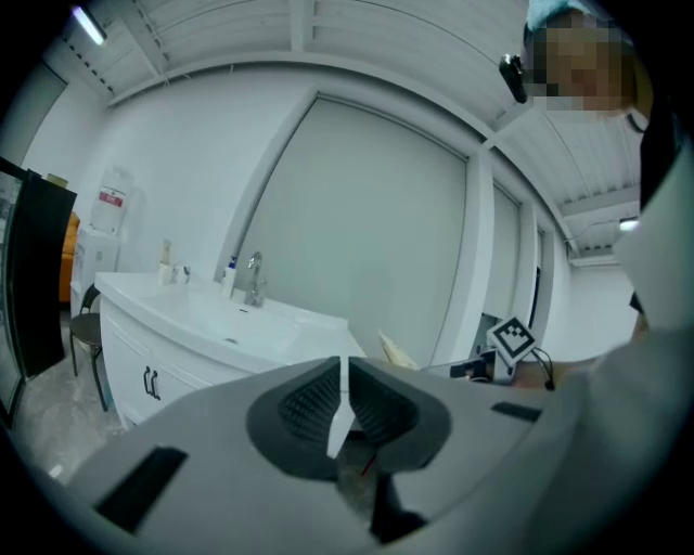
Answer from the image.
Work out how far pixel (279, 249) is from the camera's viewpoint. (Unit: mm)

Pixel (279, 249) sits about 958 millimetres away.

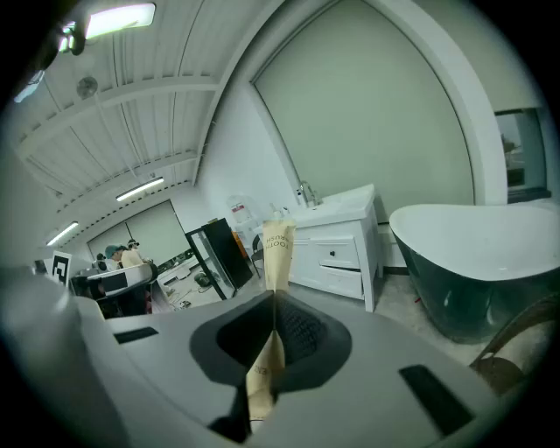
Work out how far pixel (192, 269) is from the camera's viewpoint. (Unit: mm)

Pixel (192, 269) sits about 3699 millimetres away.

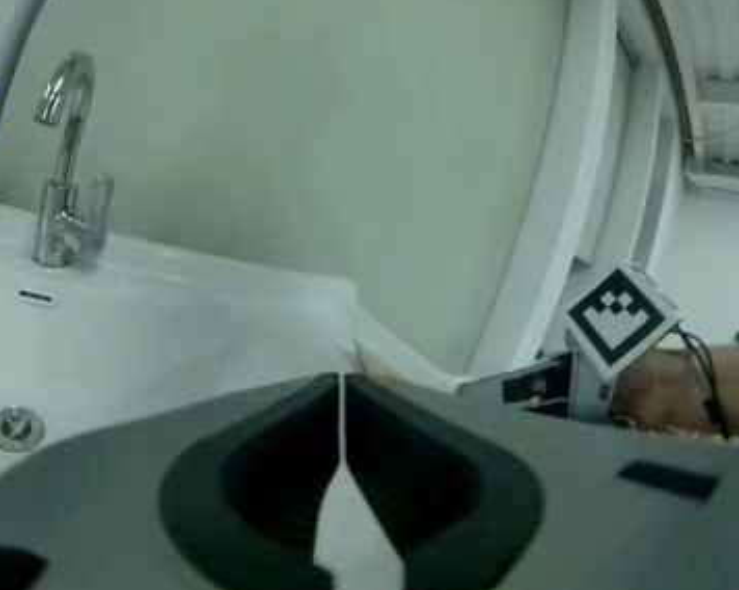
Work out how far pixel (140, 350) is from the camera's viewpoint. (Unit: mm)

Pixel (140, 350) sits about 345 millimetres away.

